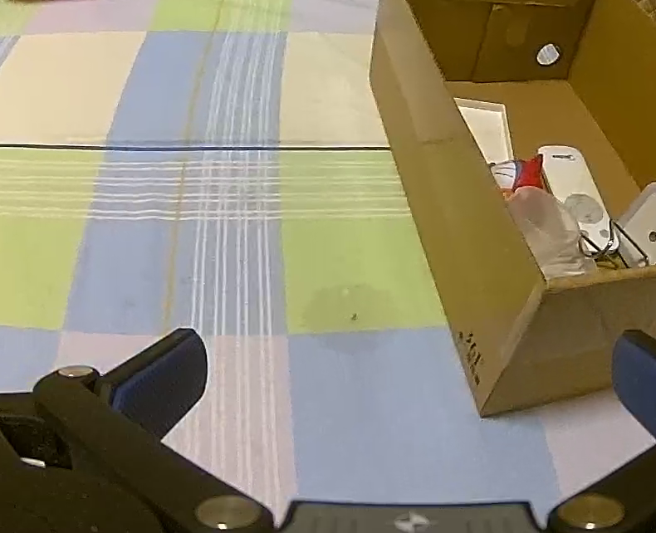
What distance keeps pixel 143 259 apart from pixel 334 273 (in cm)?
13.2

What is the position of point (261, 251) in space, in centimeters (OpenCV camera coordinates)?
(-4.6, -1.0, 42.9)

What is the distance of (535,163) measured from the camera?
43.0 cm

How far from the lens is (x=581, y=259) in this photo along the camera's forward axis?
0.396 m

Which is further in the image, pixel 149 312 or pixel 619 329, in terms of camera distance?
pixel 149 312

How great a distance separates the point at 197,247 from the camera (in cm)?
42.8

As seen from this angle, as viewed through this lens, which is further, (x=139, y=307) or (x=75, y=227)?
(x=75, y=227)

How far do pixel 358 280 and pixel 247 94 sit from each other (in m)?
0.220

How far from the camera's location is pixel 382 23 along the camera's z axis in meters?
0.483

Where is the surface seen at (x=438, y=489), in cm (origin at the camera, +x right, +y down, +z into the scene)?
(5.8, 12.6, 32.8)

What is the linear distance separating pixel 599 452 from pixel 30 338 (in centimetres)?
36.1

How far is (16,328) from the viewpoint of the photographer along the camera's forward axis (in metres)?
0.372

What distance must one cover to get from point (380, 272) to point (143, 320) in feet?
0.533

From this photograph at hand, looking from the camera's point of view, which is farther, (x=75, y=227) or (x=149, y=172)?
(x=149, y=172)

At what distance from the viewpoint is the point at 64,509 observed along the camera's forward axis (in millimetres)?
63

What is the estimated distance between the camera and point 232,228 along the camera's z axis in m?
0.441

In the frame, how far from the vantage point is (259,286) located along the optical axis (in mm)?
412

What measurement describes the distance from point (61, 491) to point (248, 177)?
1.381 ft

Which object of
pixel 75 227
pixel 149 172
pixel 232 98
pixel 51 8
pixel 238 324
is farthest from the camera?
pixel 51 8

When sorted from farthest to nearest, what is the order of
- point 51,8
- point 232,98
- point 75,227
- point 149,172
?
point 51,8 > point 232,98 > point 149,172 > point 75,227

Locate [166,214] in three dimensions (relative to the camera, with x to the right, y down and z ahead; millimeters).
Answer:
(-119, -36, 445)

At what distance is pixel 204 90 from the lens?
1.750 feet

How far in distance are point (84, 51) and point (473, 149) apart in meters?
0.435
